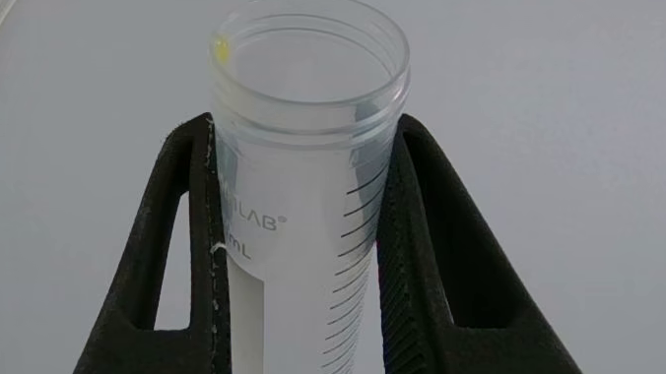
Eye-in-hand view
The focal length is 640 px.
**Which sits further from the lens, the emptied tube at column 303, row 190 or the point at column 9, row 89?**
The point at column 9, row 89.

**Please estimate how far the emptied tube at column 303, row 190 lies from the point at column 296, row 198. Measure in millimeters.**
~3 mm.

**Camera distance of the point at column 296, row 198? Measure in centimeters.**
~15.1 cm.

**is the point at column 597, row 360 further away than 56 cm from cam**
No.

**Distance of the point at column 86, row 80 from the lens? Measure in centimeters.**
~35.0 cm.

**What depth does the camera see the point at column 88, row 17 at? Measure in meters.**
~0.355 m.

